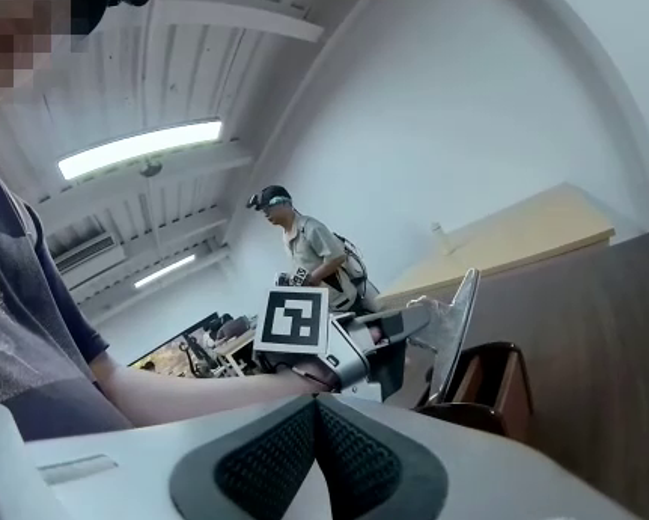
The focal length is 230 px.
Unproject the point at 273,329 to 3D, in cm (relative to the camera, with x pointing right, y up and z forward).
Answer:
(-4.5, -6.1, 19.1)

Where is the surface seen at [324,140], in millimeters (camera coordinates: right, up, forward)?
(4, 1141, 2084)

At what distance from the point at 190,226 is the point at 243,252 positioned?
113.3 cm

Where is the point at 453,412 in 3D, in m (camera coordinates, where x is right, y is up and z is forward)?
(0.124, -0.140, 0.171)

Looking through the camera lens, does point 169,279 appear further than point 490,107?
Yes

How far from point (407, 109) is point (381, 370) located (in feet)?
6.022

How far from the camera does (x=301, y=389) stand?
0.630ft

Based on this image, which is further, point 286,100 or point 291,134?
point 291,134

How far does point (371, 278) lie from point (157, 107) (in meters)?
2.647

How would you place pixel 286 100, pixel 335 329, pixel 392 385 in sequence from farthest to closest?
pixel 286 100, pixel 392 385, pixel 335 329

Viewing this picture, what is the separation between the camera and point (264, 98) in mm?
2191

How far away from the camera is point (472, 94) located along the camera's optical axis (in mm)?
1161

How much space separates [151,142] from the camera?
125.7 centimetres

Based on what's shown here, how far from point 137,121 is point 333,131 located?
175.0 centimetres

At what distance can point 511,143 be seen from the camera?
113.9cm

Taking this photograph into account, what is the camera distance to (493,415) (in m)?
0.143

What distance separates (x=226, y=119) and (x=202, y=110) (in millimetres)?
362

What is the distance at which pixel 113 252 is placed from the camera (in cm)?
244.7

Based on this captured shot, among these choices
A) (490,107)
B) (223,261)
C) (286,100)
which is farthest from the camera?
(223,261)

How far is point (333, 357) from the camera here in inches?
7.20

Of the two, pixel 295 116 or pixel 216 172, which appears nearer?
pixel 295 116

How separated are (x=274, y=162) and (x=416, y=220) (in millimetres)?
1802

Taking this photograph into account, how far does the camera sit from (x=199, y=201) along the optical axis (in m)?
3.547
